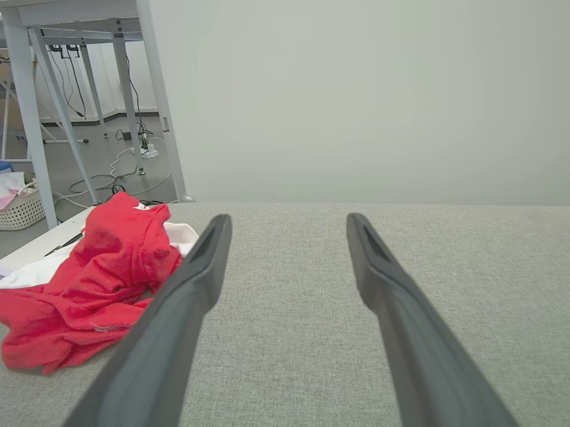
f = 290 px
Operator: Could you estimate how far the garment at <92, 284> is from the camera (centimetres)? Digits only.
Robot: 25
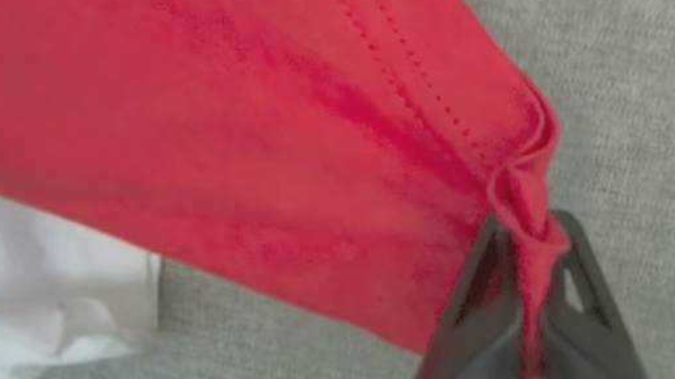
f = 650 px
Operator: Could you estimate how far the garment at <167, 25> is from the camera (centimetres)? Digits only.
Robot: 14
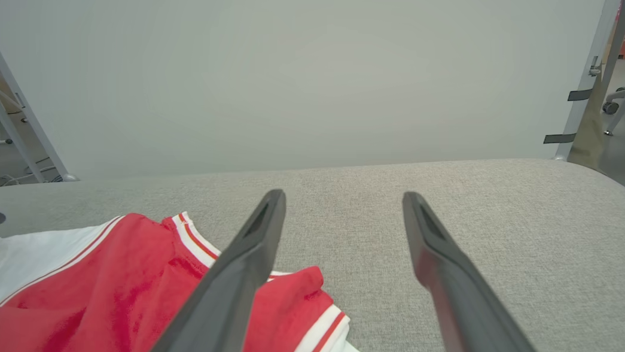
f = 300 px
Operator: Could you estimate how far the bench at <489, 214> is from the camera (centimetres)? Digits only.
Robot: 28
